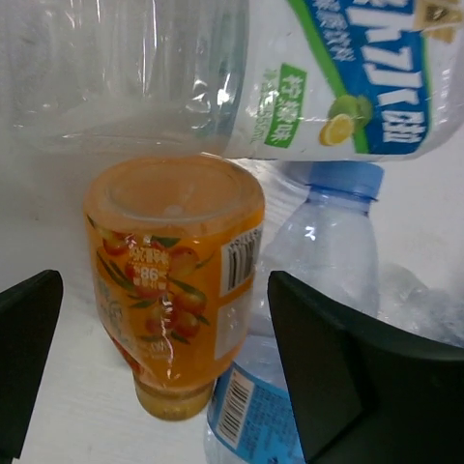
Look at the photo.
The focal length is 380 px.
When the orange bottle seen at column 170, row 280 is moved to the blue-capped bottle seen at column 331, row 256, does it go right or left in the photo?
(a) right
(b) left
a
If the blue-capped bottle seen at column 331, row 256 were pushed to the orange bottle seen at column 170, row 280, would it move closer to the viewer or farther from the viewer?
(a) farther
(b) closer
b
